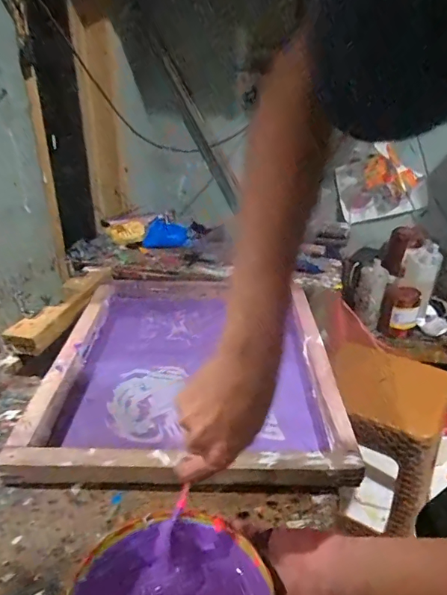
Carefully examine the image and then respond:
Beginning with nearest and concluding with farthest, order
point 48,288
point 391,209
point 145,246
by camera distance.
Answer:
point 48,288 → point 145,246 → point 391,209

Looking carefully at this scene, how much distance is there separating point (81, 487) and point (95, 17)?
104.4 cm

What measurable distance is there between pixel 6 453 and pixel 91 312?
359 millimetres

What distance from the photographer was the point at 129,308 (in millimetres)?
951

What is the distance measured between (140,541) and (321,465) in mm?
245

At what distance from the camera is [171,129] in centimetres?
130.2

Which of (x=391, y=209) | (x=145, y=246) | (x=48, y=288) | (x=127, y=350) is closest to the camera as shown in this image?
(x=127, y=350)

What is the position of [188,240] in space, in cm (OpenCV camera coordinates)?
(-10.1, -16.2, 128.0)

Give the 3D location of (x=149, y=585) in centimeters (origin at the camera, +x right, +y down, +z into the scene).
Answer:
(-6.7, 26.3, 38.1)

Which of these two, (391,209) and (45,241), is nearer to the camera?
(45,241)

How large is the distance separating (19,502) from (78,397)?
19.0 centimetres

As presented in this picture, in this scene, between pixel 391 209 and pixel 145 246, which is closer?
pixel 145 246

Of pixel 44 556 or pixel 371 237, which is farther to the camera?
pixel 371 237

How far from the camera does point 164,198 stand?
1536 millimetres

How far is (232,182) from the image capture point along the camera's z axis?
1.445 metres

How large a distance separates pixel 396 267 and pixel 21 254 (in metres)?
1.076

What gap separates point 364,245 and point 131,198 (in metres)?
0.803

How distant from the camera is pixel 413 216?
150.2 centimetres

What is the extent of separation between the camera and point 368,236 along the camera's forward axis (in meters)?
1.533

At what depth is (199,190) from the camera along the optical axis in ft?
5.184

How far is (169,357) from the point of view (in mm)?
792

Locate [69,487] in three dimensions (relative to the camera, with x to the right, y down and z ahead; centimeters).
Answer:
(-19.5, 24.0, 53.7)

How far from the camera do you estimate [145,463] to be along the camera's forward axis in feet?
1.738
